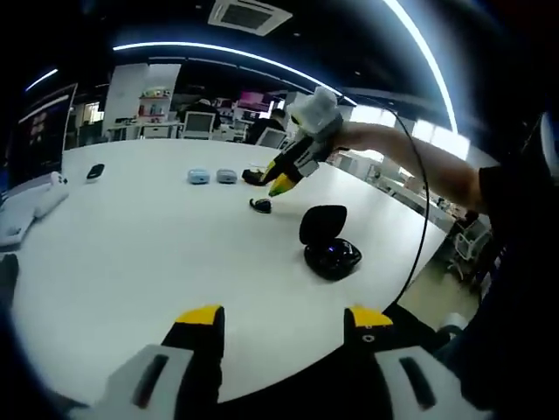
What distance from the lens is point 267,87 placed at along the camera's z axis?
17.682ft

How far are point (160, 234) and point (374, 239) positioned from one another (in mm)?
377

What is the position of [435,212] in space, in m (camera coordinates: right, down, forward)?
(1.782, -0.104, 1.617)

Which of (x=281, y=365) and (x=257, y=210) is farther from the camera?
(x=257, y=210)

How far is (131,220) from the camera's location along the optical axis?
20.1 centimetres

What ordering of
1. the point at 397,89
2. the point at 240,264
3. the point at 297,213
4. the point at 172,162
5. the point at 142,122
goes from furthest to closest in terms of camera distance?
the point at 397,89 → the point at 142,122 → the point at 172,162 → the point at 297,213 → the point at 240,264

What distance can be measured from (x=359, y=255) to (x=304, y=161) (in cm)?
16.9

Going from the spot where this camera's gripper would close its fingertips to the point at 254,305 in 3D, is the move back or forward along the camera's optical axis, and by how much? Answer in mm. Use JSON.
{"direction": "forward", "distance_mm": 33}

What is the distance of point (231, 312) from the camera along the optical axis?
0.144m

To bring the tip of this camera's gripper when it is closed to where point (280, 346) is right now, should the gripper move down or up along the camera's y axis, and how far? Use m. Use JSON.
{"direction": "down", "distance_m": 0.053}

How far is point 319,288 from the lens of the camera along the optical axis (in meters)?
0.198

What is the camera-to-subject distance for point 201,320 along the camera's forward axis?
84 millimetres

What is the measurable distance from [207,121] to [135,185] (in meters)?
2.480

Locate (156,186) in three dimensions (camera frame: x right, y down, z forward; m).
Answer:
(-0.259, -0.070, 0.307)

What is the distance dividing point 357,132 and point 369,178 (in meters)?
5.086

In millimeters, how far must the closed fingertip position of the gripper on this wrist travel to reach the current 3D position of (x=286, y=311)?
51

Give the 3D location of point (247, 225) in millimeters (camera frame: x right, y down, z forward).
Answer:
(-55, 6, 277)

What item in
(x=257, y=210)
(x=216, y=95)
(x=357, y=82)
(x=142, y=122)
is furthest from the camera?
(x=216, y=95)

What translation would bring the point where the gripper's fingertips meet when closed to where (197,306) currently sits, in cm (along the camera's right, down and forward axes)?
(-7.4, 2.5, 1.4)

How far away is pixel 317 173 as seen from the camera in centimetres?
77.1

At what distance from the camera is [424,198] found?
1.889 metres

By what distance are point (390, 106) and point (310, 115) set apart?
17.948 feet

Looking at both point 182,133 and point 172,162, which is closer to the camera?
point 172,162

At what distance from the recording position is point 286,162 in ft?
1.124

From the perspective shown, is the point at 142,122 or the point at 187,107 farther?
the point at 142,122

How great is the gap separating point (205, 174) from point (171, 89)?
389.6cm

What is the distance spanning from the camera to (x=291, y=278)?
0.663 ft
